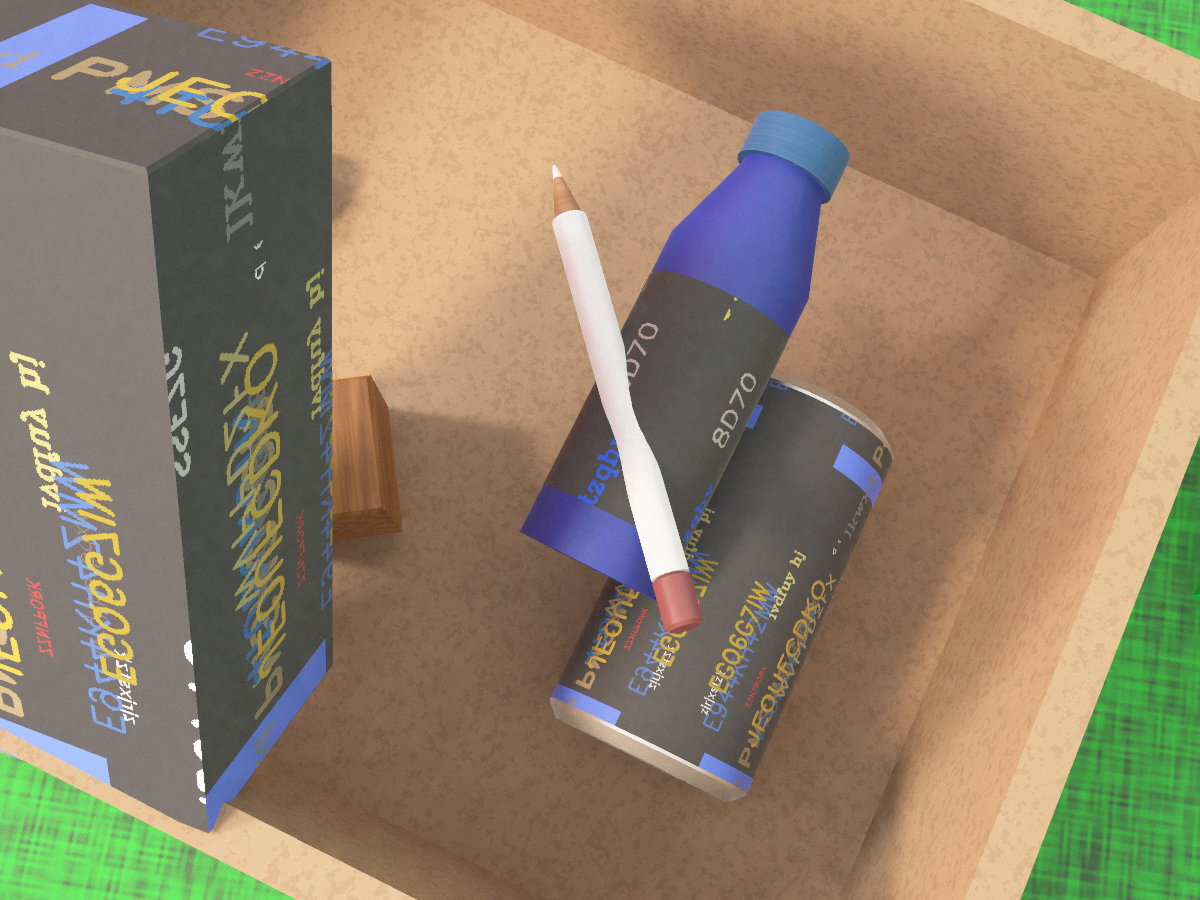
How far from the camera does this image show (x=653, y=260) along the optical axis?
46.7cm

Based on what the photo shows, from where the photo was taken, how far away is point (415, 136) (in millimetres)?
475

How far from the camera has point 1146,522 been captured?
1.088 feet

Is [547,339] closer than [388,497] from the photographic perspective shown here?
No

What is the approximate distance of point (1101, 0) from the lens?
1.630 feet

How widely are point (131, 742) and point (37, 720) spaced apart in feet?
0.087

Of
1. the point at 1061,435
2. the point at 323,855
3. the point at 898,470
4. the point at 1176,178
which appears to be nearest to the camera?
the point at 323,855

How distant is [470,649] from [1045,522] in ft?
0.616

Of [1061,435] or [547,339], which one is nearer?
[1061,435]

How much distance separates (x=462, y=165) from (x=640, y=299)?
0.134 m

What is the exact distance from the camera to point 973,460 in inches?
17.89

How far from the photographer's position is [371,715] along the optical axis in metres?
0.431

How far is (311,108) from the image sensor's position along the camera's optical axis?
0.253 m

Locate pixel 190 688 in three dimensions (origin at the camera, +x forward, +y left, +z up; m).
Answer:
(0.280, 0.088, -0.051)

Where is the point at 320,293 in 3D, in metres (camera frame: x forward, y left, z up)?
(0.281, 0.060, 0.034)

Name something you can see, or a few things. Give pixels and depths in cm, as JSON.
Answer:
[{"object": "pen", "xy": [622, 415], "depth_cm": 35.3}]

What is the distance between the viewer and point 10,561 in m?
0.276

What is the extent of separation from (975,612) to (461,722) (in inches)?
6.74
